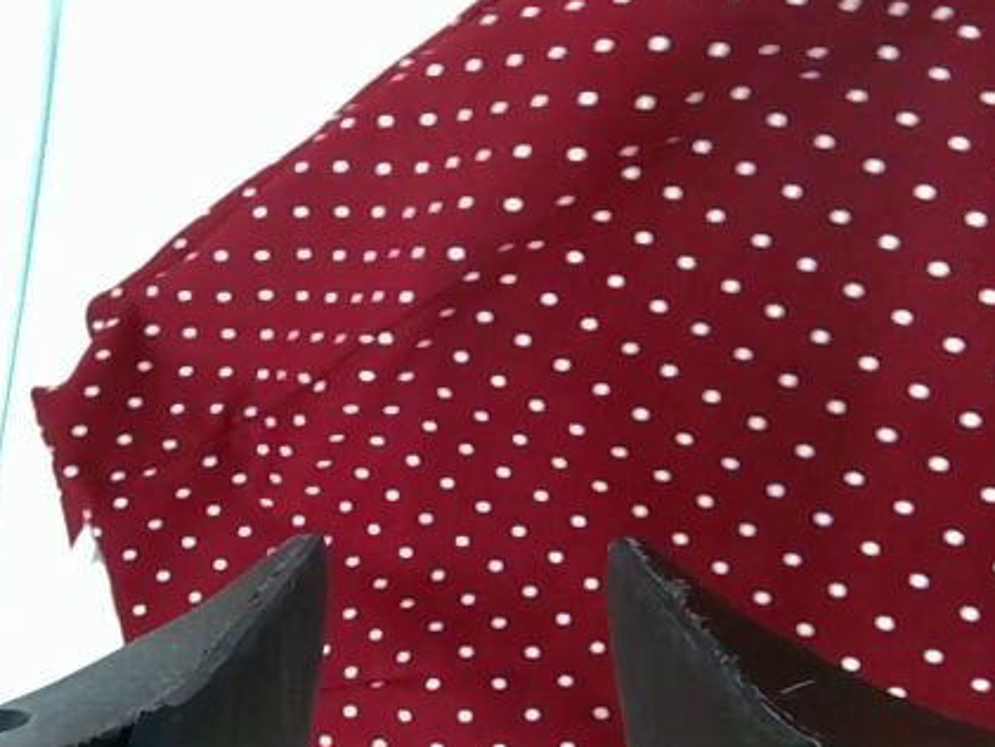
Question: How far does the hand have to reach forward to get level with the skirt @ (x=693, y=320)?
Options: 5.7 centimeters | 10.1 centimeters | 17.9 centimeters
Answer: 10.1 centimeters

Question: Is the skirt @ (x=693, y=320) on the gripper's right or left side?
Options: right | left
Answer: right

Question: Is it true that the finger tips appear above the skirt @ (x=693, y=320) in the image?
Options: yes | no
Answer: no

